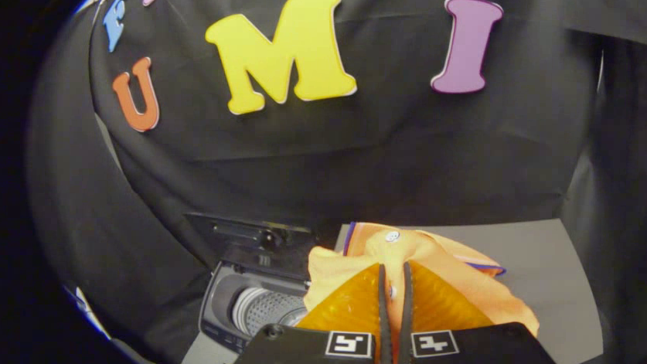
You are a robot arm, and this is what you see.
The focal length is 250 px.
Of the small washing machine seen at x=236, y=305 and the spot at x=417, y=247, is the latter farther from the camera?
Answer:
no
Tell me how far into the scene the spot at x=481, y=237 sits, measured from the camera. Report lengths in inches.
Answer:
approx. 12 inches
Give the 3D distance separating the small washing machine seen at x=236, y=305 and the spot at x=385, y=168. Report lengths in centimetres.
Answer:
approx. 65 centimetres
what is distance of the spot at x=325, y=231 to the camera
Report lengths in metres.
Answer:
approx. 1.01 metres
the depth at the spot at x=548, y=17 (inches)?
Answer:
approx. 10 inches
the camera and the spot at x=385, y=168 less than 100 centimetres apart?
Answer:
yes
